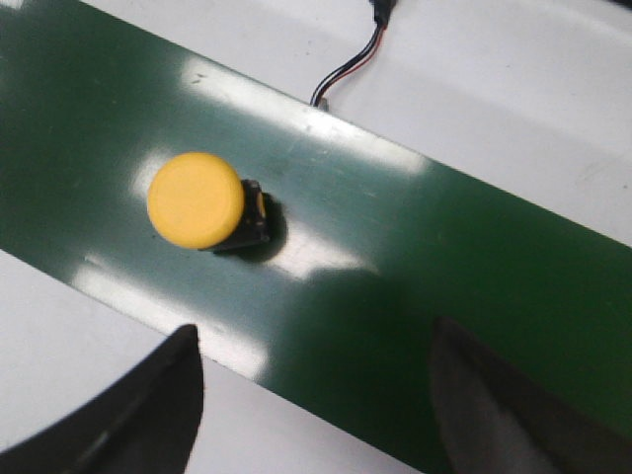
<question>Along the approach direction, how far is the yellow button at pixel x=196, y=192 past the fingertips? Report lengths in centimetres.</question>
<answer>7.7</answer>
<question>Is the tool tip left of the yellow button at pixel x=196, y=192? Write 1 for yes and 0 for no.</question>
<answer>0</answer>
